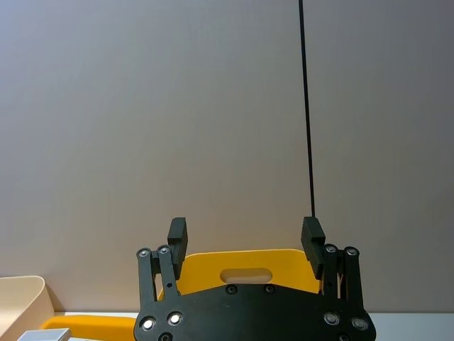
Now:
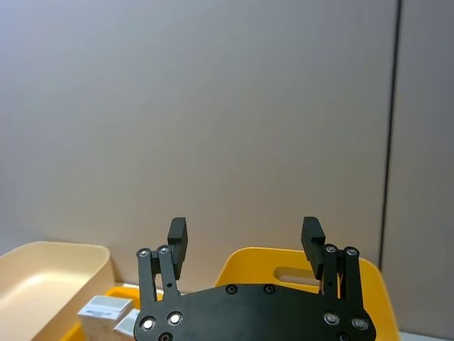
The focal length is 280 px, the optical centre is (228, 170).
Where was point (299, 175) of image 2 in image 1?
[234, 176]
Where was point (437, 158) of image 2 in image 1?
[352, 149]
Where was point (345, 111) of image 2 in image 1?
[269, 112]
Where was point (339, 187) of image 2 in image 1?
[272, 184]
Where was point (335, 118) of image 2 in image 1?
[261, 119]
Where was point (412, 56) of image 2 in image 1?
[320, 59]
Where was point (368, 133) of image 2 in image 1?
[292, 131]
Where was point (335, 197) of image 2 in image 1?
[269, 195]
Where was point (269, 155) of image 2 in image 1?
[203, 159]
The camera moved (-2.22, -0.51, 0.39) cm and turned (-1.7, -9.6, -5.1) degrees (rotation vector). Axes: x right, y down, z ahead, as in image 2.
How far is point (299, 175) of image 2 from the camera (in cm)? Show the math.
In image 1: (234, 176)
Lens distortion: small
With the camera's turn undone = (234, 176) rotated by (1.7, 9.6, 5.1) degrees = (281, 170)
Shift in x = 281 − 299 = -18 px
Pixels from centre = 281 − 228 = 53 px
Depth = (focal length × move right − pixels from centre × move ahead) / shift = (280 × (-2.22) − 53 × 0.39) / (-18) = (-621.6 − 20.67) / (-18) = -642.27 / (-18) = 35.7 cm
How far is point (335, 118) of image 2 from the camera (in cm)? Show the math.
In image 1: (261, 119)
Lens distortion: small
With the camera's turn undone = (261, 119) rotated by (1.7, 9.6, 5.1) degrees = (315, 114)
Shift in x = 315 − 335 = -20 px
Pixels from centre = 315 − 228 = 87 px
Depth = (focal length × move right − pixels from centre × move ahead) / shift = (280 × (-2.22) − 87 × 0.39) / (-20) = (-621.6 − 33.93) / (-20) = -655.53 / (-20) = 32.8 cm
